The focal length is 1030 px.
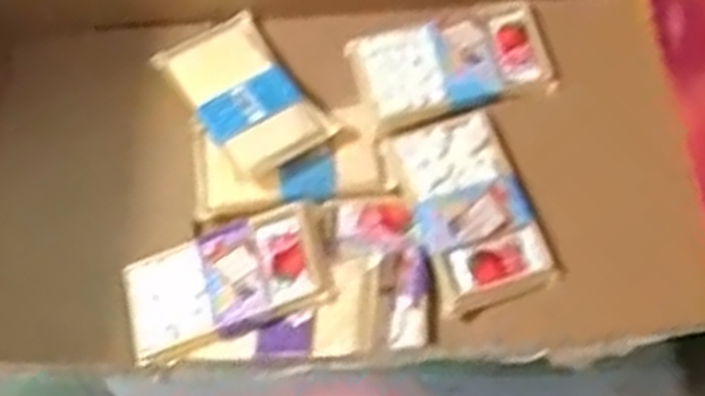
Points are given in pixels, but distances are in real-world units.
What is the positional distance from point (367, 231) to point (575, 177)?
143 mm

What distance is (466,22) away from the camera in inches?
28.86

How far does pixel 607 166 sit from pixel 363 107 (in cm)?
17.3

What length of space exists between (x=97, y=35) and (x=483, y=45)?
0.29 metres

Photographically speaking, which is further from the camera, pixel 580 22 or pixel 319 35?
pixel 319 35

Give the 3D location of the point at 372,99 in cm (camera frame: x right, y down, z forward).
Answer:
(1.4, -6.9, 71.7)

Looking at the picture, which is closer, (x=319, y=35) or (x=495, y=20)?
(x=495, y=20)

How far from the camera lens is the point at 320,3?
76.9 cm

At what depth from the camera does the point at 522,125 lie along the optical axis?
0.71 metres

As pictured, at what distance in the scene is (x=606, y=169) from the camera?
676 millimetres

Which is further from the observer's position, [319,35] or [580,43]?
[319,35]

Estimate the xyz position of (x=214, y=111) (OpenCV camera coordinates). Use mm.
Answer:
(-97, -61, 726)

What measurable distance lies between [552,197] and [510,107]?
0.07 m

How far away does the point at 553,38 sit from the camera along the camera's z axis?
0.72m

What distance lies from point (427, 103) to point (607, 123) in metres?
0.12

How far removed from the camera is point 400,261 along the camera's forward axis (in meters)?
0.67

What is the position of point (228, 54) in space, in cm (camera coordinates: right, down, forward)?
(-9.0, -10.3, 74.7)

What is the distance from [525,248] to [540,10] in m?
0.19

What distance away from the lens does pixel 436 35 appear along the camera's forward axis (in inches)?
28.75

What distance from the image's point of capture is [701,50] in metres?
0.31

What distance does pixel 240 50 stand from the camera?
0.75m
